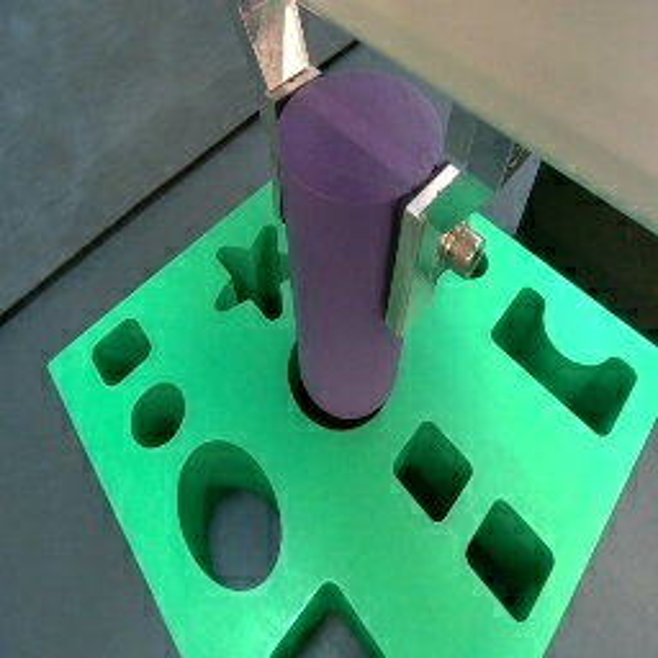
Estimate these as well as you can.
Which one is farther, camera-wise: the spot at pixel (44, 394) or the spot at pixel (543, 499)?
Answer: The spot at pixel (44, 394).
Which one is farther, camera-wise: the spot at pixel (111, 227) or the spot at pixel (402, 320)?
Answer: The spot at pixel (111, 227).
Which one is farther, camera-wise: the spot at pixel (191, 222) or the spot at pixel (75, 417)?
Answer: The spot at pixel (191, 222).
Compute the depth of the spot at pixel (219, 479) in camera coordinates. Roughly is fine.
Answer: 21 cm.
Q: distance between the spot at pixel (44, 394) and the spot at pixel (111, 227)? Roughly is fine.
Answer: 12 cm.
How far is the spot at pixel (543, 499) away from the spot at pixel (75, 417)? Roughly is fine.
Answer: 22 cm.
